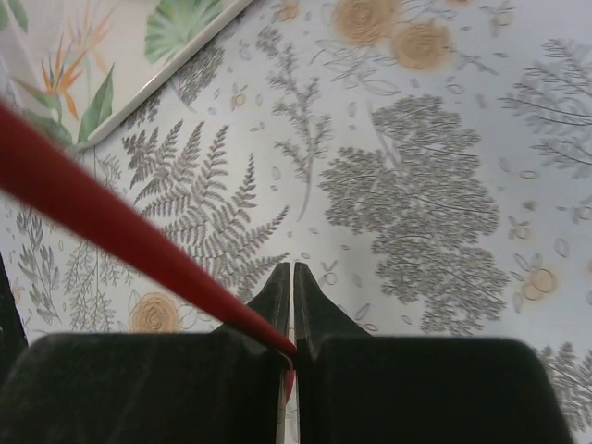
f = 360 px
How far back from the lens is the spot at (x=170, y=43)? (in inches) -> 10.2 in, roughly.
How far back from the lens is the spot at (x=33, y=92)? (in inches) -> 11.7 in, roughly.
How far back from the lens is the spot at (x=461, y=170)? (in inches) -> 7.5 in, roughly.
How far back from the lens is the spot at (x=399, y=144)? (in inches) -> 8.0 in, roughly.
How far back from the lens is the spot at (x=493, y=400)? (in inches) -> 1.2 in, roughly.
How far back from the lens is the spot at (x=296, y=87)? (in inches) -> 9.0 in, roughly.
